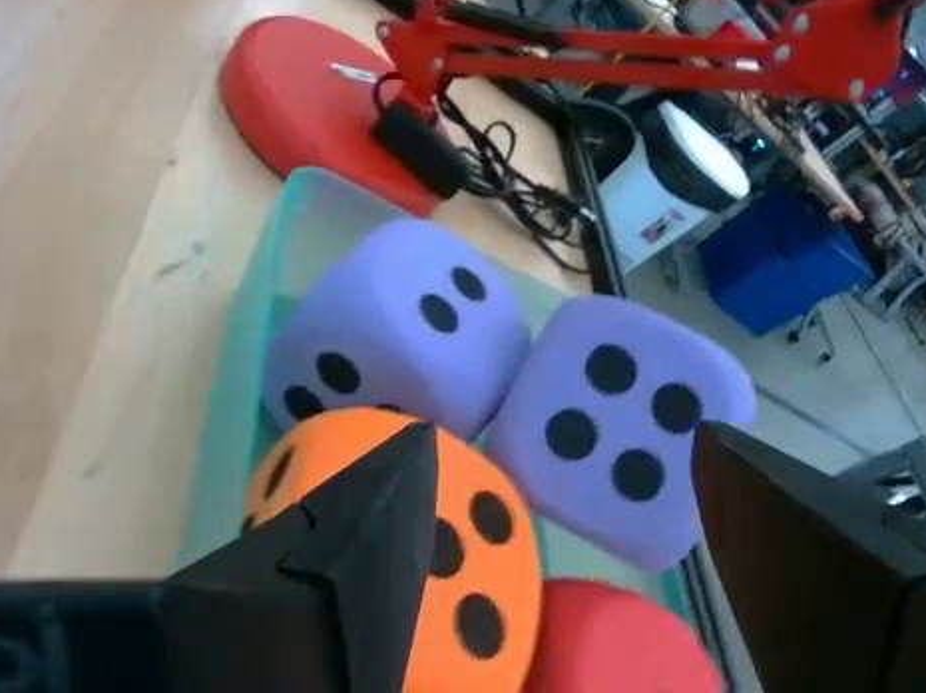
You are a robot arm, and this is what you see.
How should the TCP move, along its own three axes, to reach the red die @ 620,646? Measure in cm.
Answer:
2.4 centimeters right / 9.4 centimeters down / 4.8 centimeters forward.
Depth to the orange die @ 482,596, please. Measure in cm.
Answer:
Approx. 16.8 centimeters.
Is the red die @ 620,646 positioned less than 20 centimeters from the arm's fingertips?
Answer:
Yes.
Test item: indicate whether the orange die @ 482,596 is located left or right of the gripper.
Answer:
Left.
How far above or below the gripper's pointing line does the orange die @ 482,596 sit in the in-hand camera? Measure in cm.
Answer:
6.7 centimeters down.
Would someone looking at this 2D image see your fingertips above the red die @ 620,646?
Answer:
Yes.
